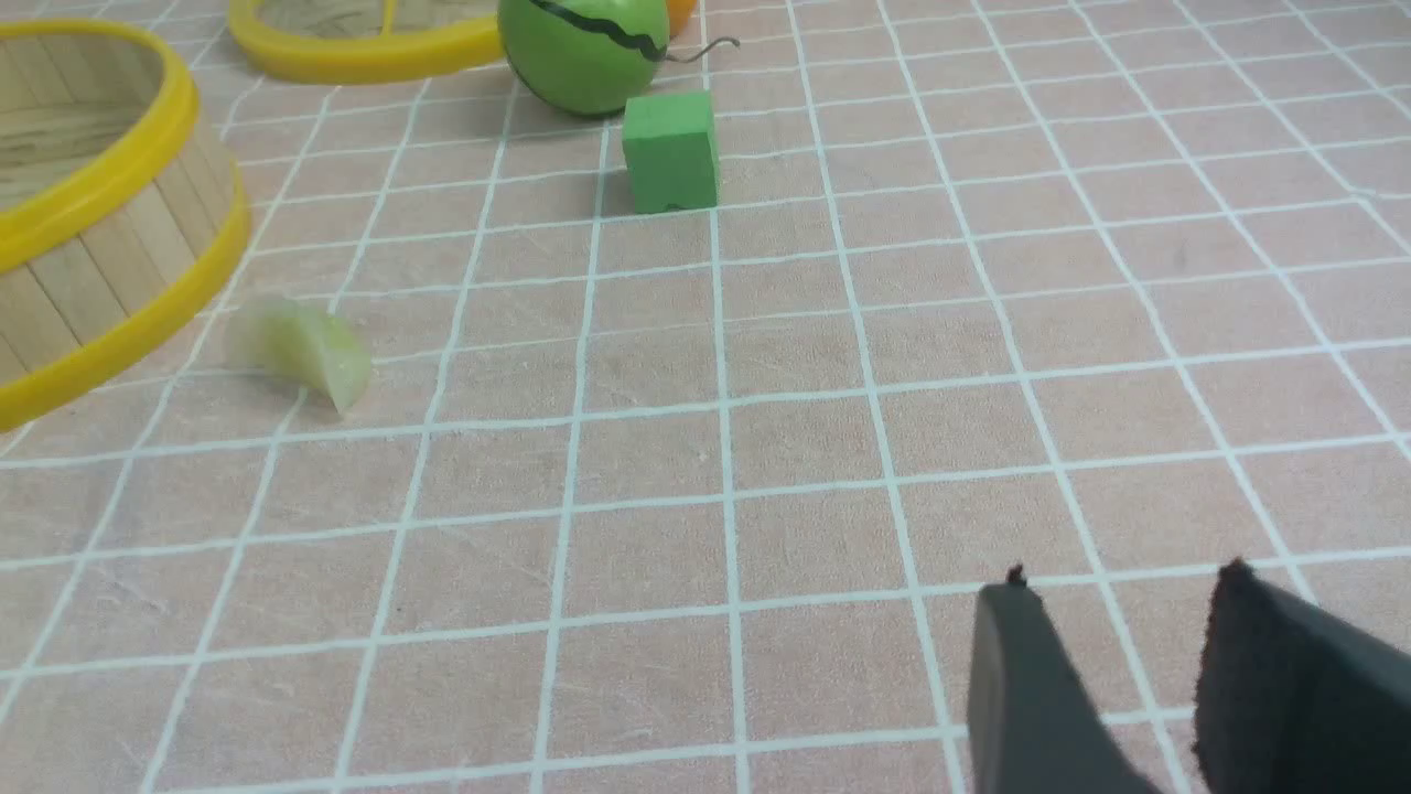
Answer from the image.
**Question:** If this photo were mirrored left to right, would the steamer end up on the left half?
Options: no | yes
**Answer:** no

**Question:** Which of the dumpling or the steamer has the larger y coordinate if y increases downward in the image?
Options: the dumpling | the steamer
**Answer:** the dumpling

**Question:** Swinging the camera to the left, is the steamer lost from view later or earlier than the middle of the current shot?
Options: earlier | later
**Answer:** later

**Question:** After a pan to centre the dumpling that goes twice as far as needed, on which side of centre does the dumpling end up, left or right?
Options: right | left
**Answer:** right

